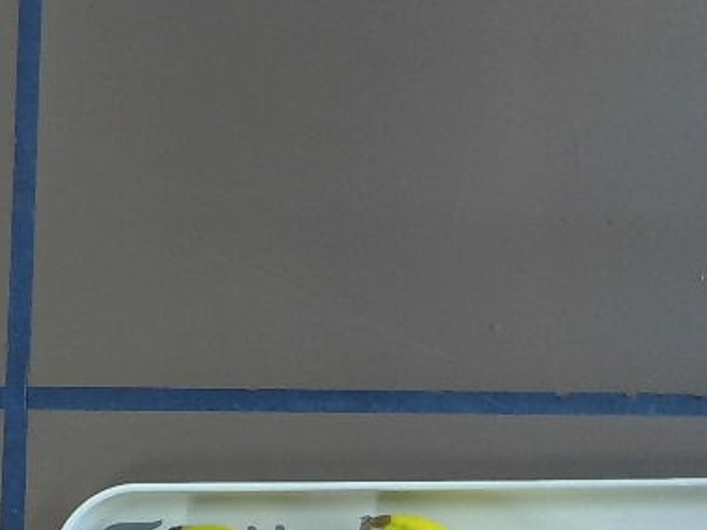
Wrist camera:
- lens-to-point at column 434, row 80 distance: 39.9 cm
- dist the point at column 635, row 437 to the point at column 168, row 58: 26.6 cm
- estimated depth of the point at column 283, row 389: 37.2 cm
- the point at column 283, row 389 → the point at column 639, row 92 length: 21.2 cm
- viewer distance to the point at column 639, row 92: 41.4 cm
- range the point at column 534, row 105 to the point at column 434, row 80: 4.7 cm
